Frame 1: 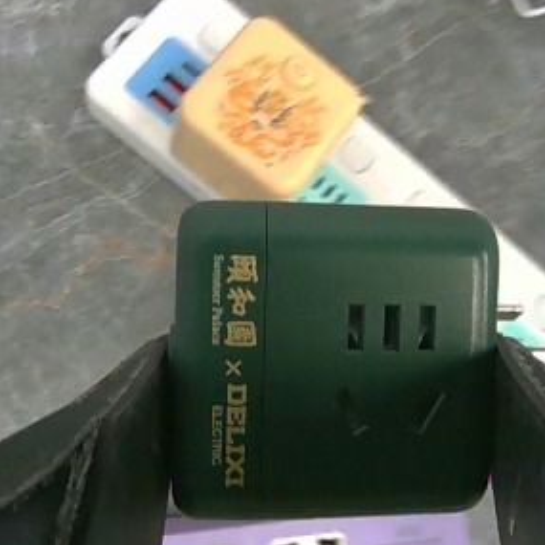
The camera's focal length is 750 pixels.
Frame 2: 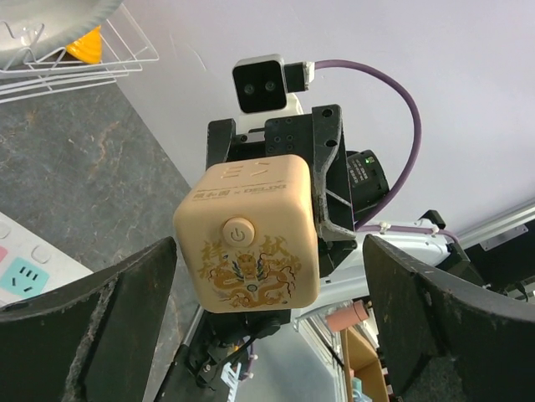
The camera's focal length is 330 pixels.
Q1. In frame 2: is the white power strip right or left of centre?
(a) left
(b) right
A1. a

